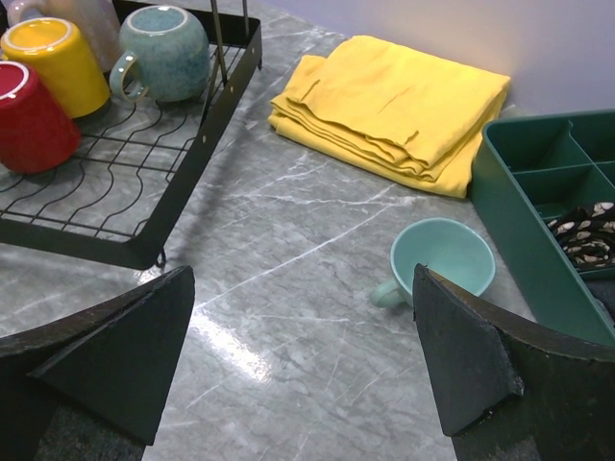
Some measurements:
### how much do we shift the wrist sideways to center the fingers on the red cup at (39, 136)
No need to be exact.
290 millimeters left

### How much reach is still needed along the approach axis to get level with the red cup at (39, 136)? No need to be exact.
247 millimeters

